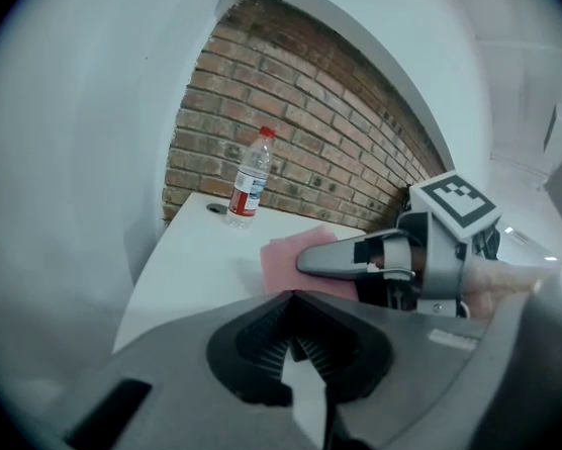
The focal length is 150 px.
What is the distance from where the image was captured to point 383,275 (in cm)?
10.0

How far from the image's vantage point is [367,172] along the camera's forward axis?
0.616 m

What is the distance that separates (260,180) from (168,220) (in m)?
0.385

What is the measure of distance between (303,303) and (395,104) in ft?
2.957

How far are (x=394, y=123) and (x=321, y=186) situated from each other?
506 mm

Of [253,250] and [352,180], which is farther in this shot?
[352,180]

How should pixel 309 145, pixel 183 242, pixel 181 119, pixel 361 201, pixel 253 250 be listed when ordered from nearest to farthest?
pixel 183 242
pixel 253 250
pixel 181 119
pixel 309 145
pixel 361 201

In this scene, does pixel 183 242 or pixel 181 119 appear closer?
pixel 183 242

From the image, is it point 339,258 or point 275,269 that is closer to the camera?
point 339,258

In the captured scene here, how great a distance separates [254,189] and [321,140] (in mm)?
356

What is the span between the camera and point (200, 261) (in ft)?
0.734

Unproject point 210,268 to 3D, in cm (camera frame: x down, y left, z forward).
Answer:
(6.6, 10.7, 21.9)

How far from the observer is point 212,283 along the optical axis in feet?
0.646

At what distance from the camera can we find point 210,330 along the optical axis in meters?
0.058

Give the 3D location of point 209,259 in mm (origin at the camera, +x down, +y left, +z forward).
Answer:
(56, 115, 234)

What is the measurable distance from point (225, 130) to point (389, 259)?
492 millimetres

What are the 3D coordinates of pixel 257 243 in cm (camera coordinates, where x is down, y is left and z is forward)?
(3.9, 5.1, 32.7)

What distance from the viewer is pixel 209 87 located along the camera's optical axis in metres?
0.323

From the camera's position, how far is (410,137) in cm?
59.7

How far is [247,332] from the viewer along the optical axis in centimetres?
6.4

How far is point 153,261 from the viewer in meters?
0.183

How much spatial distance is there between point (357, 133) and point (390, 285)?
24.34 inches

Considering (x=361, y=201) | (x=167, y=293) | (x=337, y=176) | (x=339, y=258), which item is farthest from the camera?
(x=361, y=201)
